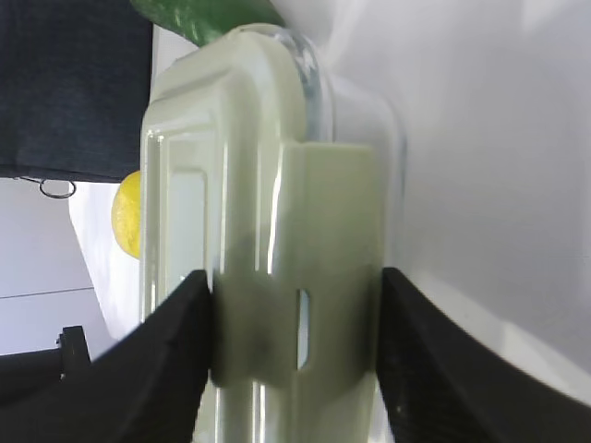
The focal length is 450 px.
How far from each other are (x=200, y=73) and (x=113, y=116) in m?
0.278

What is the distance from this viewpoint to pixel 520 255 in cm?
11.9

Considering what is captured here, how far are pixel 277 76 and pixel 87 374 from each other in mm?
69

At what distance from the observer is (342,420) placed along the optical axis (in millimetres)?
104

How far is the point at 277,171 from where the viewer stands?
0.096 metres

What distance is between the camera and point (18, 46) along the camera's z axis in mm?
314

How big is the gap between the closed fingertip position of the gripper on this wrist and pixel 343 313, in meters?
0.022

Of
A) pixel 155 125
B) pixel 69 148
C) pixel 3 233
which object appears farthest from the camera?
pixel 3 233

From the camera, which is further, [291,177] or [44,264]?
[44,264]

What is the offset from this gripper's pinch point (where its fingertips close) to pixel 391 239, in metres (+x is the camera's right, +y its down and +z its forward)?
(0.033, -0.014, 0.036)

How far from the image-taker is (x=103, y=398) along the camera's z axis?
6.6 centimetres

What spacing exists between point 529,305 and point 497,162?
0.038 metres

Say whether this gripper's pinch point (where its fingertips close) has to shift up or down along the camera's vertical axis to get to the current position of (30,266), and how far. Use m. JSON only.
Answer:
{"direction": "down", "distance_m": 0.148}

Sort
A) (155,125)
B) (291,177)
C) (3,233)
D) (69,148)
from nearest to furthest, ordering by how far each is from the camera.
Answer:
(291,177) → (155,125) → (69,148) → (3,233)

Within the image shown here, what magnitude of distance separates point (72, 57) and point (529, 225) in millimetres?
338

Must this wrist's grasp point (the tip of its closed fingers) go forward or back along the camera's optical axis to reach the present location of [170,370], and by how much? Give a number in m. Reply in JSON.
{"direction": "back", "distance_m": 0.041}

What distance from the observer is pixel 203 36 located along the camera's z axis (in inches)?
7.95

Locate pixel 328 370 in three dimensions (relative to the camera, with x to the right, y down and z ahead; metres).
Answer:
(0.007, 0.037, 0.101)

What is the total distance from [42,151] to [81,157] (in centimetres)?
2.9

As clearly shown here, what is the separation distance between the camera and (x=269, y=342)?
100 millimetres

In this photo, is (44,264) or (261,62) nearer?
(261,62)

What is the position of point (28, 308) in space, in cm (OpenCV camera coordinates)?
(-77.1, 29.6, 130.6)

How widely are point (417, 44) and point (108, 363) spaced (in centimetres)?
12.5

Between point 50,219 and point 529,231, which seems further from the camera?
point 50,219

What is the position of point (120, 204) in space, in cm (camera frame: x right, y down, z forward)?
(-11.6, -0.1, 29.8)

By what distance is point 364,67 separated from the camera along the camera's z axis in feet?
0.548

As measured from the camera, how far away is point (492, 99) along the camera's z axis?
0.124m
